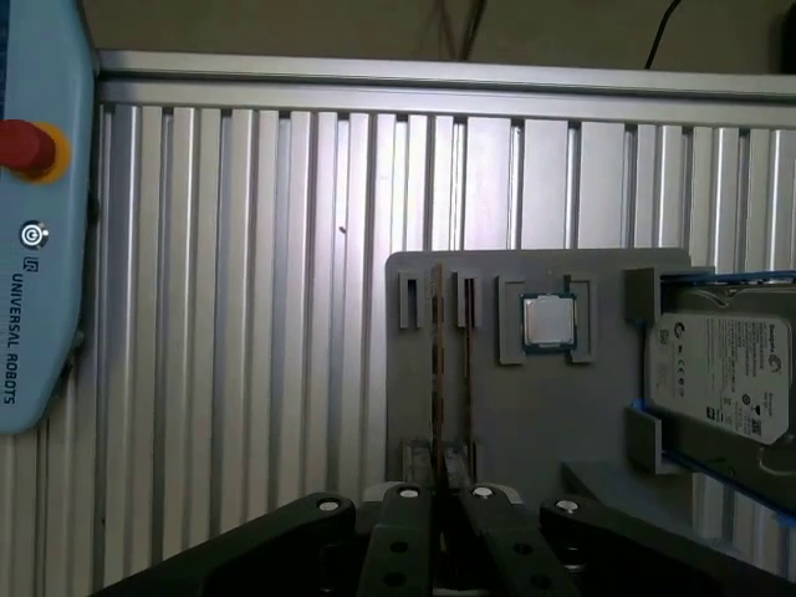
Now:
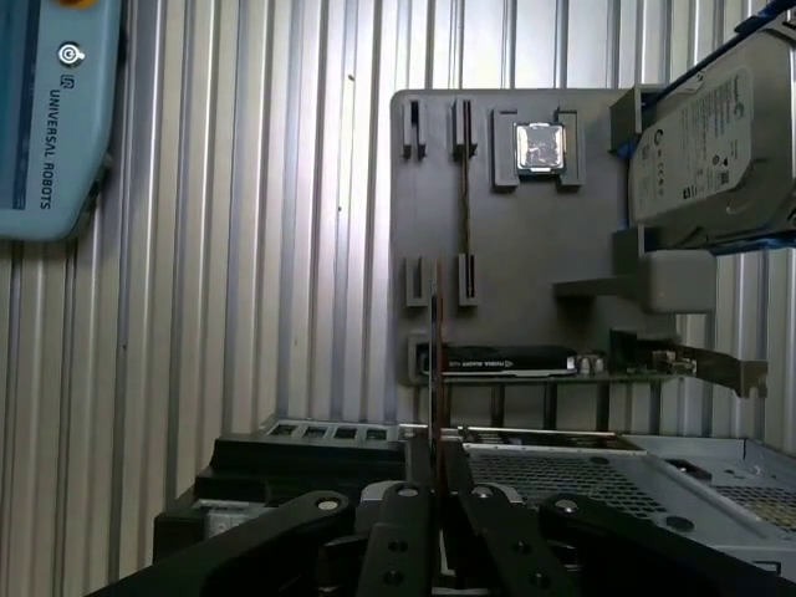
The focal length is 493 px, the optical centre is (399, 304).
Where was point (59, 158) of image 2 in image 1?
[23, 348]
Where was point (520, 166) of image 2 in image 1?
[527, 341]
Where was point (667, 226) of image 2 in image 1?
[687, 430]
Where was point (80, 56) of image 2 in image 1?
[44, 236]
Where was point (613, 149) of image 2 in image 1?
[629, 318]
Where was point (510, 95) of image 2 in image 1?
[516, 256]
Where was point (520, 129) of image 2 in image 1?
[527, 302]
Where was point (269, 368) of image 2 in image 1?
hidden
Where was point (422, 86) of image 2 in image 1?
[420, 246]
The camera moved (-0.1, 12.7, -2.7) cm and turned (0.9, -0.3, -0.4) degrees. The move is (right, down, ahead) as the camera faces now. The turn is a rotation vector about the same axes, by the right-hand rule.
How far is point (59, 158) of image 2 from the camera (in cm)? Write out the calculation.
Same point in image 1: (23, 348)
Lens distortion: small
With the camera's turn undone = (23, 348) rotated by (-0.9, 0.3, 0.4) degrees = (26, 353)
Shift in y = 353 − 158 = 195 px
Pixels from centre = 353 − 304 = 49 px
Depth = (focal length × move down − pixels from centre × move ahead) ÷ shift = (493 × 12.7 − 49 × (-2.7)) ÷ 195 = (6261.1 − (-132.3)) ÷ 195 = 6393.4 ÷ 195 = 32.8 cm
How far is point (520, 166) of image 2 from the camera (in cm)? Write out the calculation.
Same point in image 1: (527, 341)
Lens distortion: small
With the camera's turn undone = (527, 341) rotated by (-0.9, 0.3, 0.4) degrees = (530, 350)
Shift in y = 350 − 166 = 184 px
Pixels from centre = 350 − 304 = 46 px
Depth = (focal length × move down − pixels from centre × move ahead) ÷ shift = (493 × 12.7 − 46 × (-2.7)) ÷ 184 = (6261.1 − (-124.2)) ÷ 184 = 6385.3 ÷ 184 = 34.7 cm
